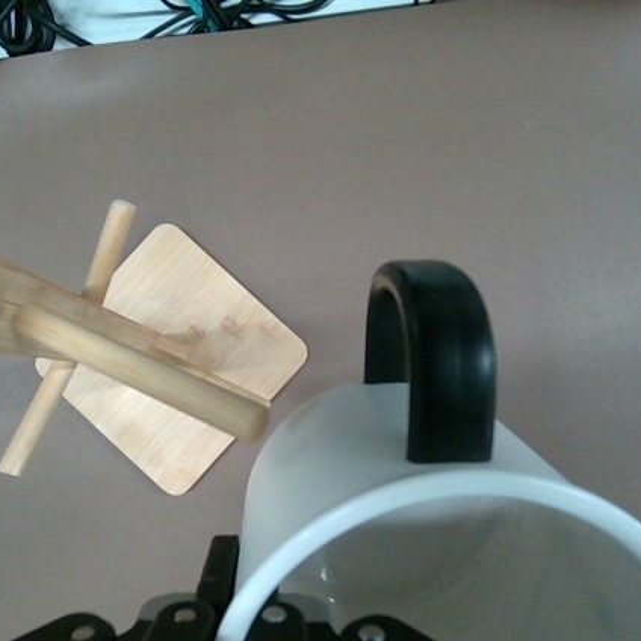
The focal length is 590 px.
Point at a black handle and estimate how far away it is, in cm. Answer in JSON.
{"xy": [428, 324], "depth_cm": 10.9}
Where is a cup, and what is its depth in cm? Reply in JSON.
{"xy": [467, 543], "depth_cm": 19.1}
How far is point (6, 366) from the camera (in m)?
0.477
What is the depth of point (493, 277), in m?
0.478
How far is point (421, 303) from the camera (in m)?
0.112
